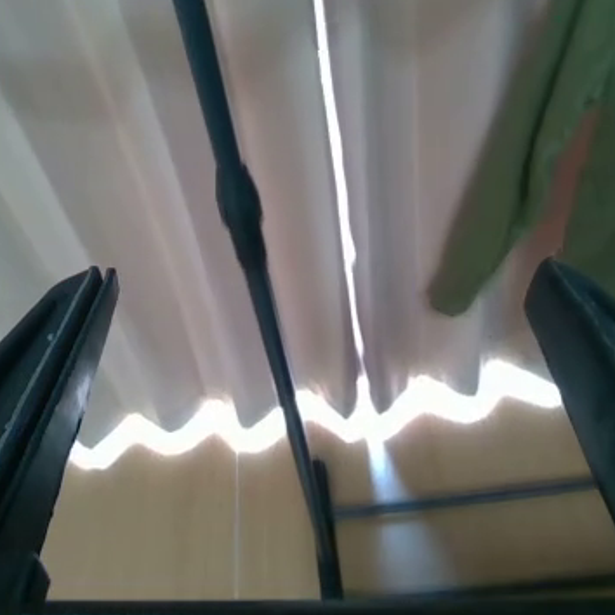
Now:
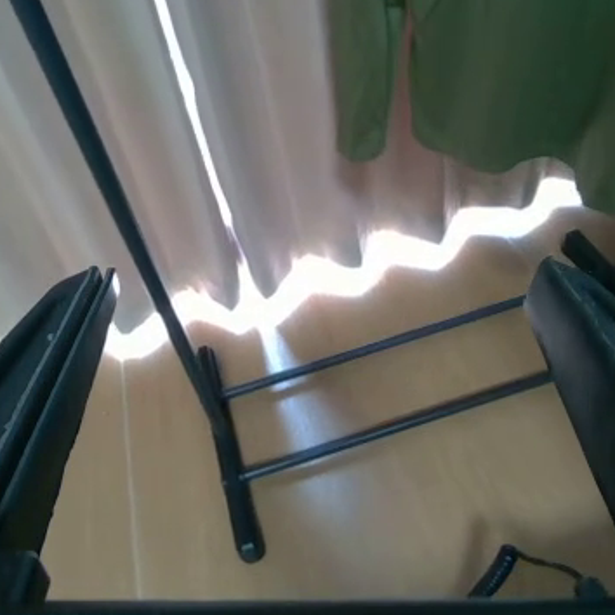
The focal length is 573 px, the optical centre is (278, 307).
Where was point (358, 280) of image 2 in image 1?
[471, 408]
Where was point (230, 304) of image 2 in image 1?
[345, 413]
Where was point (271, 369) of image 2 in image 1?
[377, 487]
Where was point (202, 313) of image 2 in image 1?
[316, 415]
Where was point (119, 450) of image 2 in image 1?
[230, 543]
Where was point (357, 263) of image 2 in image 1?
[472, 391]
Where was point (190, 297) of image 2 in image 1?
[307, 398]
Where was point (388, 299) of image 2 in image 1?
[499, 433]
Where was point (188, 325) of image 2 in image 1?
[302, 425]
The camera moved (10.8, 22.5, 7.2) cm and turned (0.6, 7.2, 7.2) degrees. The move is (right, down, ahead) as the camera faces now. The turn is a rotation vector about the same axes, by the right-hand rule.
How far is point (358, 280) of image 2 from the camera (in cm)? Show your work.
Match in image 1: (471, 408)
Lens distortion: small
Without the rotation = (471, 408) rotated by (-0.6, -7.2, -7.2) degrees = (405, 391)
Disparity in y = 391 - 280 = 111 px
Pixels from centre = 391 - 307 = 84 px
Depth = (focal length · move down - pixels from centre · move ahead) / disparity = (573 · 22.5 - 84 · 7.2) / 111 = (12892.5 - 604.8) / 111 = 12287.7 / 111 = 110.7 cm
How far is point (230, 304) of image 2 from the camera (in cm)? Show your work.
Match in image 1: (345, 413)
Lens distortion: small
Without the rotation = (345, 413) rotated by (-0.6, -7.2, -7.2) degrees = (286, 414)
Disparity in y = 414 - 304 = 110 px
Pixels from centre = 414 - 307 = 107 px
Depth = (focal length · move down - pixels from centre · move ahead) / disparity = (573 · 22.5 - 107 · 7.2) / 110 = (12892.5 - 770.4) / 110 = 12122.1 / 110 = 110.2 cm
